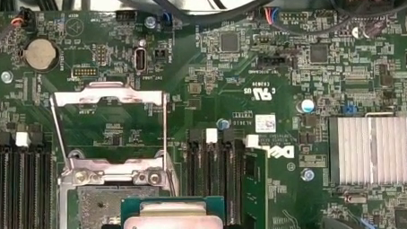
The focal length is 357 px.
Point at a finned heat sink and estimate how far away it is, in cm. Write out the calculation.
Pixel: (366, 149)
Opposite edges: (369, 117), (370, 185)
Size in pixels = √((370 − 369)² + (185 − 117)²) = 68 px
Physical size ≈ 4.2 cm
Depth = focal length × physical size ÷ size in pixels = 357 × 4.2 ÷ 68 = 22.1 cm
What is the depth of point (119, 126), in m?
0.230
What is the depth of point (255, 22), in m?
0.233
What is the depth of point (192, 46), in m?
0.233
